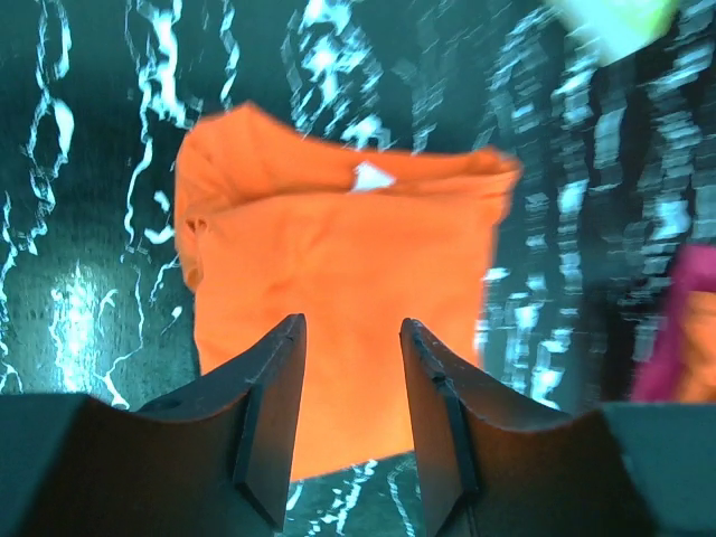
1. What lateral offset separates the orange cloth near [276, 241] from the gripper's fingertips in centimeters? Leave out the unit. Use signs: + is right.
-4.6
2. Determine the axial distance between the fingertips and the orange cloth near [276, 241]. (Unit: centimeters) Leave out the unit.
9.4
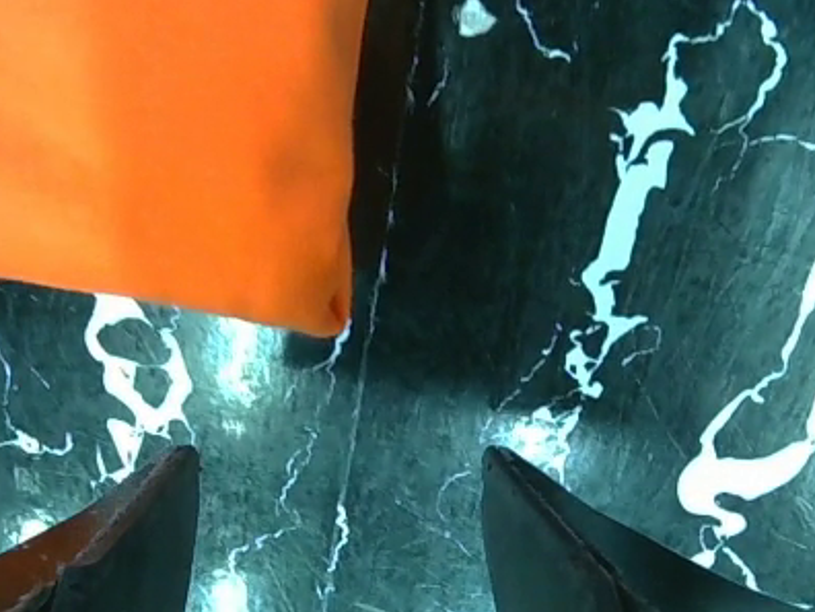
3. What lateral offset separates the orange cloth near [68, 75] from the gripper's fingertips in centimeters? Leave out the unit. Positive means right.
-4.1
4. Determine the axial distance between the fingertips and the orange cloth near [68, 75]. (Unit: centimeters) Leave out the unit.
3.5
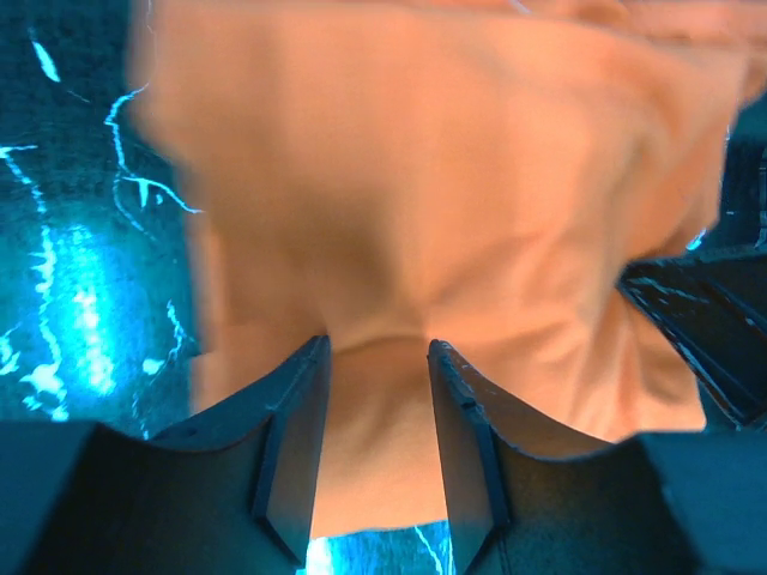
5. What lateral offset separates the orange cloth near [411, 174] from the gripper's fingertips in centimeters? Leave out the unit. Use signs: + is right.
1.0
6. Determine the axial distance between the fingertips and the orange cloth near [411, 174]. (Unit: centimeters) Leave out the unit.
4.9
